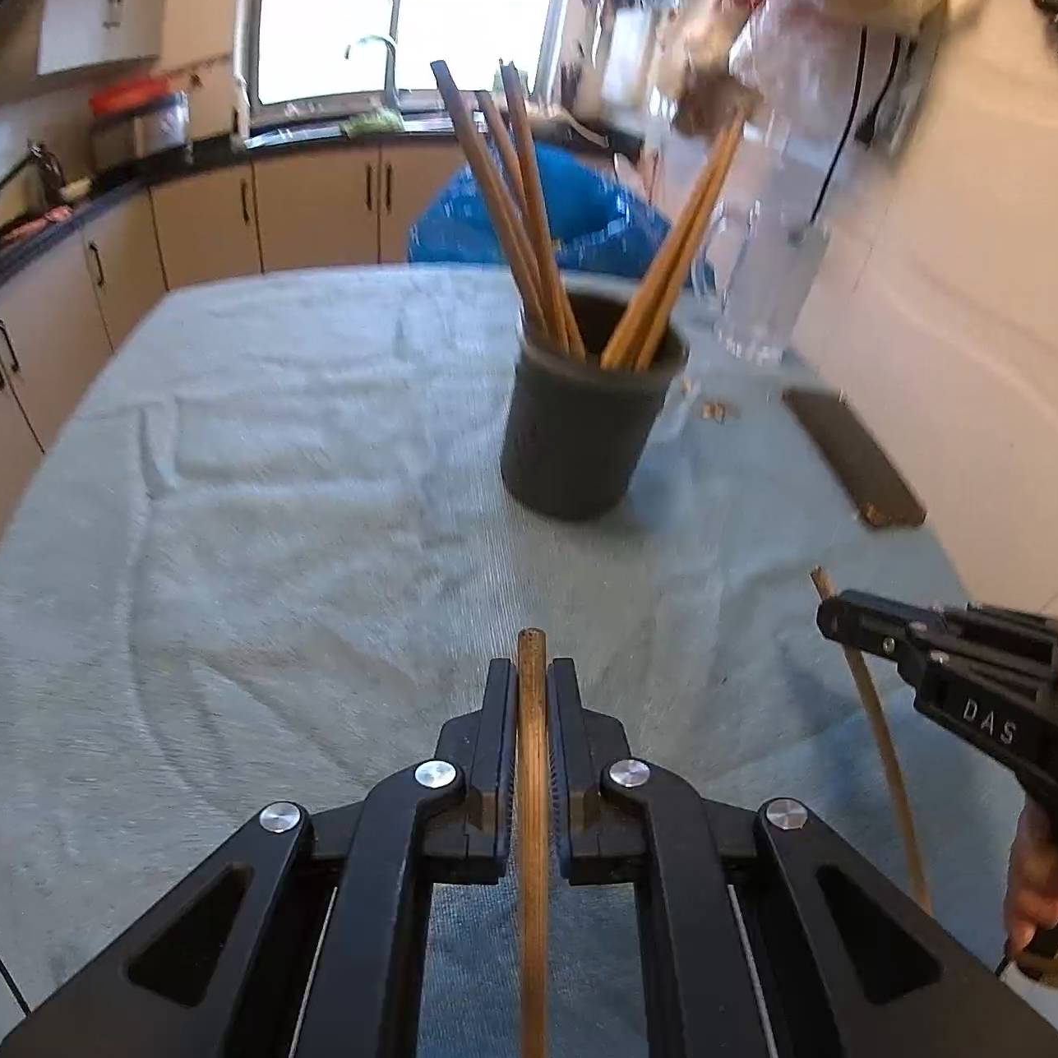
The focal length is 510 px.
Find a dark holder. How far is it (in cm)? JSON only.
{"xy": [578, 419], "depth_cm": 22.1}
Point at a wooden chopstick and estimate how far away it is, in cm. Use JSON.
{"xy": [501, 208], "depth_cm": 16.6}
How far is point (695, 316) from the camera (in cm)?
48.7
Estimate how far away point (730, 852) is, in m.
0.062
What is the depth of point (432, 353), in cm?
36.1
